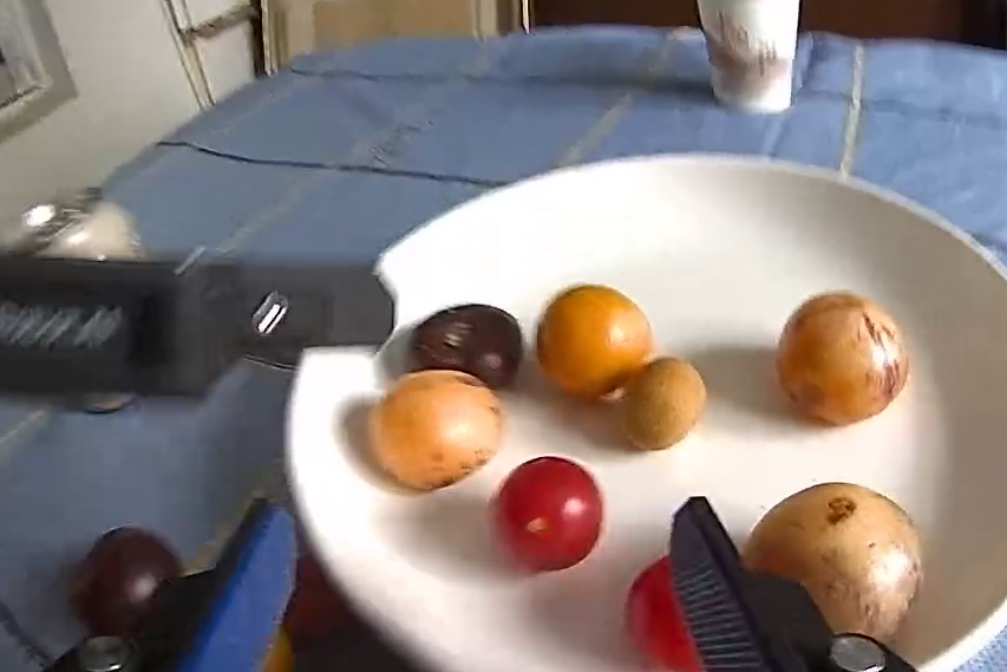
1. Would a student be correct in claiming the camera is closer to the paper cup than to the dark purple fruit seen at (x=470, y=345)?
no
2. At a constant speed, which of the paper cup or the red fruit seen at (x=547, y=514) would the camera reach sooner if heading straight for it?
the red fruit
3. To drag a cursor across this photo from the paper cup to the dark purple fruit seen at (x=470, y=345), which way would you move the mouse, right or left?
left
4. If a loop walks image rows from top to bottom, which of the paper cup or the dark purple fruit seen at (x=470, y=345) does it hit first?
the paper cup
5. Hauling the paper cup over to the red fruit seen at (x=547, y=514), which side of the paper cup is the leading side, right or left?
left
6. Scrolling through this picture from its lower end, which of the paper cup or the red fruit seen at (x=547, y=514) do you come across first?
the red fruit
